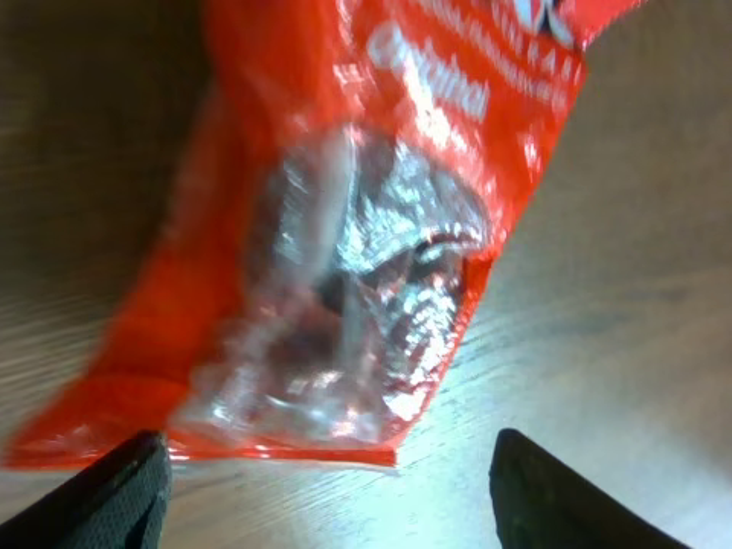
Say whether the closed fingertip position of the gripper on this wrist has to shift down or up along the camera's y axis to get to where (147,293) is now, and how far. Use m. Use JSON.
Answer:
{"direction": "up", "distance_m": 0.030}

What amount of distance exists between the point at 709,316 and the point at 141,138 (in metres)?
0.279

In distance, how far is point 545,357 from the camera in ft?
0.686

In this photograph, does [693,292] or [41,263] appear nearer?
[41,263]

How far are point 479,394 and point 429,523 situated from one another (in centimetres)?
6.6

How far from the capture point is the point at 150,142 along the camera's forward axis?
4.21 inches

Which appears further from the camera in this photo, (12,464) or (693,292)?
(693,292)

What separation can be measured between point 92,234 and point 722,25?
0.218 m

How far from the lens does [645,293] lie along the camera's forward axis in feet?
0.743

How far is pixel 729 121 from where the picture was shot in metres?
0.208

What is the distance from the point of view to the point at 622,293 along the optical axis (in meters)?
0.218

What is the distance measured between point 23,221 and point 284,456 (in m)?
0.103

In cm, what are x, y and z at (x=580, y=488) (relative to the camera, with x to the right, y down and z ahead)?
(3.0, 3.0, 7.1)

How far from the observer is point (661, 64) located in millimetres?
177

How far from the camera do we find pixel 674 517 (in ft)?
1.154

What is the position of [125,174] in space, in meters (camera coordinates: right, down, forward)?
(-0.054, -0.022, 0.107)

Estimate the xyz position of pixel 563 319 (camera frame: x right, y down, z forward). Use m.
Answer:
(0.079, 0.018, 0.205)

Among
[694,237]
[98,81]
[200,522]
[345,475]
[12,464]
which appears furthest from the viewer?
[694,237]

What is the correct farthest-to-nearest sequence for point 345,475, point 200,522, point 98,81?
point 345,475
point 200,522
point 98,81

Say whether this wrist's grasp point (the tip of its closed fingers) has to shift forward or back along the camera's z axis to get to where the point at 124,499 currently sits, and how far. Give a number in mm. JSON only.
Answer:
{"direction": "back", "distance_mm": 22}

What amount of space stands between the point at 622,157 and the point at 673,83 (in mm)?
31

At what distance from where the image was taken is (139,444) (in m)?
0.080

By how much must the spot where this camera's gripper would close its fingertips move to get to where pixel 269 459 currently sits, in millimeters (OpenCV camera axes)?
(-24, 25, 63)

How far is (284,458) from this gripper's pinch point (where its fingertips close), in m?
0.073

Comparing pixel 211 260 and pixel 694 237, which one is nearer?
pixel 211 260

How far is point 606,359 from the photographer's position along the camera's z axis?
0.232 m

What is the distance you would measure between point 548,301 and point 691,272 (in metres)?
0.091
